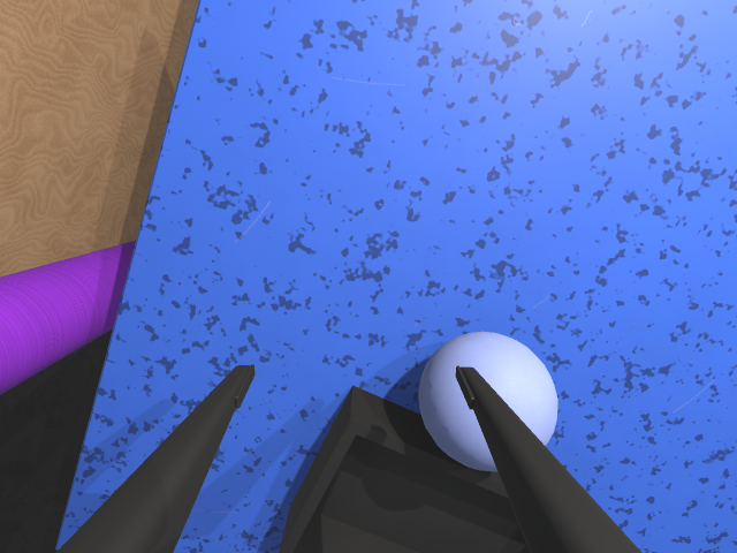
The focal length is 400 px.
| distance between the ball at <503, 376> and the spot at <699, 180> (cm) | 15.1 |
| the spot at <112, 350> z-depth (cm) | 23.1 |
| more distant of the ball at <503, 376> / the tray at <395, 491> | tray |
| the spot at <39, 393> vs the spot at <515, 212> nearer camera | spot at <515, 212> |
| camera-to-spot at <674, 111> distance (cm) | 19.8 |
